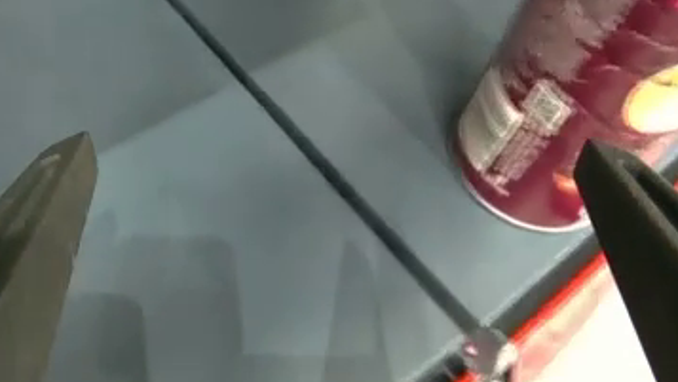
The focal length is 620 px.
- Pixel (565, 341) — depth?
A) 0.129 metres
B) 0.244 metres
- B) 0.244 metres
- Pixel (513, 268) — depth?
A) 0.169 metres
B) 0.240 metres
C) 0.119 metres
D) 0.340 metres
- B) 0.240 metres
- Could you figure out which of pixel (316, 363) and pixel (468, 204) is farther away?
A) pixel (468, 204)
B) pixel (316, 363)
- A) pixel (468, 204)
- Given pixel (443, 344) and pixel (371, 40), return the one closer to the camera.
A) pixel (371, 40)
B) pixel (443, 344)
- B) pixel (443, 344)
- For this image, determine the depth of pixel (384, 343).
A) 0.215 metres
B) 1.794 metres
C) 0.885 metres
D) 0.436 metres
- A) 0.215 metres
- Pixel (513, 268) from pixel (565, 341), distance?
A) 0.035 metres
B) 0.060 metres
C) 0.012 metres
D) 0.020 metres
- A) 0.035 metres
